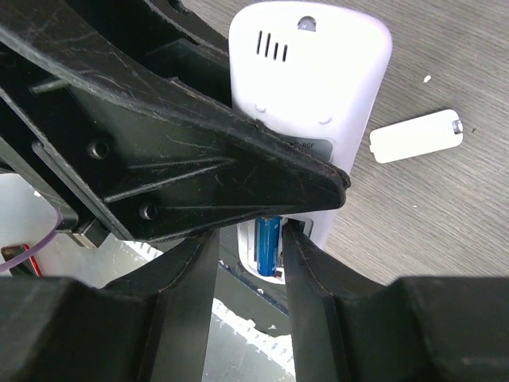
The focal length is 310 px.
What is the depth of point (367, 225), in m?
0.266
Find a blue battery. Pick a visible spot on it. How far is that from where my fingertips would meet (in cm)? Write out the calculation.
Where the fingertips would meet: pixel (249, 228), depth: about 14.9 cm
Blue battery: pixel (267, 226), depth: about 13.3 cm
Forward = object depth - fingertip depth = 13.3 - 14.9 = -1.6 cm
Right of the fingertips: about 0.8 cm
Down from the fingertips: about -0.3 cm
Total distance = sqrt(forward^2 + right^2 + down^2) = sqrt((-1.6)^2 + 0.8^2 + (-0.3)^2) = 1.8 cm
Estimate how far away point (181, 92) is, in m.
0.089
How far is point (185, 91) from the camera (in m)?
0.089
